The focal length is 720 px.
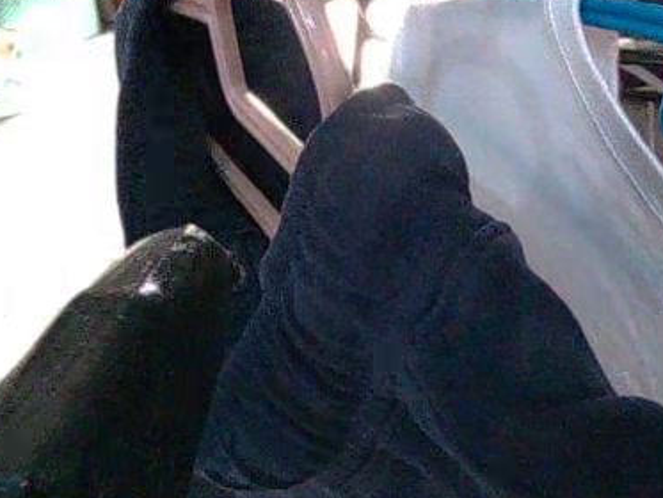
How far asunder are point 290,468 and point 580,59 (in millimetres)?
153

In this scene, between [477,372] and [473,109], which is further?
[473,109]

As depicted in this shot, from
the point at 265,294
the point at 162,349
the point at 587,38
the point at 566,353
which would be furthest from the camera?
the point at 587,38

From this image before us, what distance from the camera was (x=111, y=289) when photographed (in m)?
0.079

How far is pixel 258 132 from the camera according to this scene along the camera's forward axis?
0.244 metres

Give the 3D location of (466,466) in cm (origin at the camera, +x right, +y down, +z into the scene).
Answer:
(2.9, 4.7, 15.3)

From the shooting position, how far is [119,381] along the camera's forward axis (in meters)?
0.070

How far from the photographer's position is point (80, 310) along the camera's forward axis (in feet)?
0.250

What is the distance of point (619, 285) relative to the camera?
23.1 centimetres

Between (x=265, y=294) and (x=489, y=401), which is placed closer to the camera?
(x=489, y=401)

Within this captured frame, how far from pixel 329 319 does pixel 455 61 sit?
140 millimetres

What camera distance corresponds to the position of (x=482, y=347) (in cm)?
14.9

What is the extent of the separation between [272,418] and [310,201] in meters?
0.060

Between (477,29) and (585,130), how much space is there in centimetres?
5.8

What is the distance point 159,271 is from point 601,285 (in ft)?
0.624

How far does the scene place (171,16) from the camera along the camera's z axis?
10.33 inches

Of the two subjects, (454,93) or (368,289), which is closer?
(368,289)

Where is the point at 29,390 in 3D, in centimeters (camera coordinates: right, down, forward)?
(-2.7, 1.3, 6.7)

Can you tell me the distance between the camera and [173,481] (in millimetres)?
83

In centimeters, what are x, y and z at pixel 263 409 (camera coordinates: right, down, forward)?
(-1.7, 4.1, 18.7)

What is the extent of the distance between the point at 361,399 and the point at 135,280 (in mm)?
107

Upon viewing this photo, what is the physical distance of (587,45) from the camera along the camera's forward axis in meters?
0.230

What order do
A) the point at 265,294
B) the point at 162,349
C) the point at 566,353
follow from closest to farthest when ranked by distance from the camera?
1. the point at 162,349
2. the point at 566,353
3. the point at 265,294
